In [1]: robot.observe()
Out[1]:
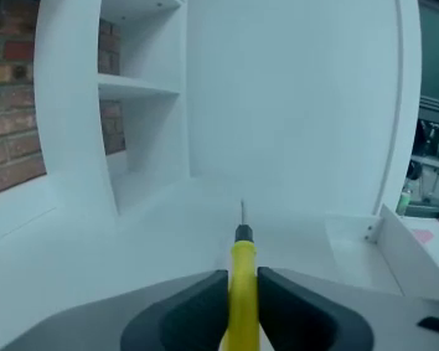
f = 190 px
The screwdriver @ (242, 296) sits 94 millimeters from the camera.
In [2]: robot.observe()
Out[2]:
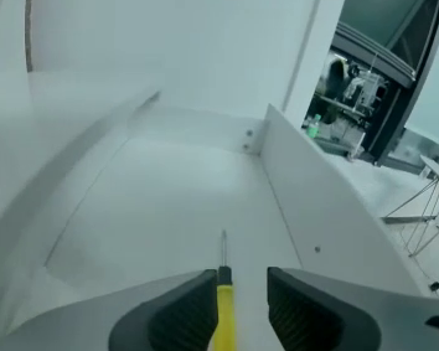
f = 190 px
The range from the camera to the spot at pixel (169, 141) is 379 millimeters.
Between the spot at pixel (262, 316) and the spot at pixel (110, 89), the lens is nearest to the spot at pixel (262, 316).
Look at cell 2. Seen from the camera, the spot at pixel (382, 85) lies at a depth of 958 millimeters.
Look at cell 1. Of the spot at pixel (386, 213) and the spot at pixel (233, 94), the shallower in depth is the spot at pixel (386, 213).
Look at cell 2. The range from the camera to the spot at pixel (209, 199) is 265 millimeters.
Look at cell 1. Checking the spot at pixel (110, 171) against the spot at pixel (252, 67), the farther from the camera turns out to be the spot at pixel (252, 67).
